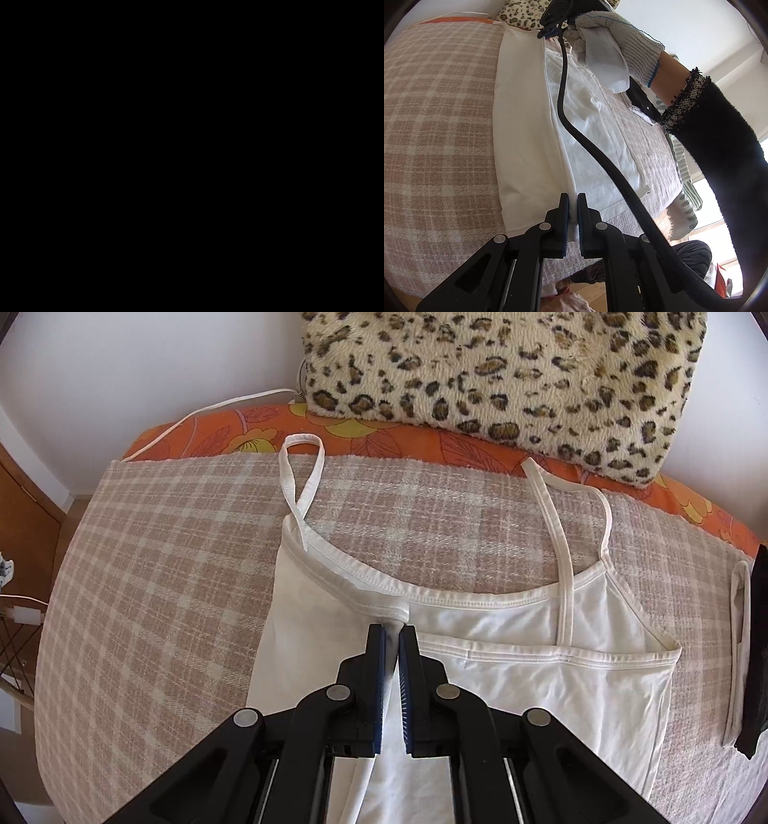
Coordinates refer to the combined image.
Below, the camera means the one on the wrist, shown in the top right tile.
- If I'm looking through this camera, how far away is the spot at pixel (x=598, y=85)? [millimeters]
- 382 mm
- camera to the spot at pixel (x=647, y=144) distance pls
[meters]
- 0.424 m
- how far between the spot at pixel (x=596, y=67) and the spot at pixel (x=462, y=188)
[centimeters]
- 19.8 cm
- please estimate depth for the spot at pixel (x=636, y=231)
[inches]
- 8.9 in
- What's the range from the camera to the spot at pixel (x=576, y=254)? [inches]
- 5.7 in
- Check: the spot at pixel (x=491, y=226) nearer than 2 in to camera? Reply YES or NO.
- NO
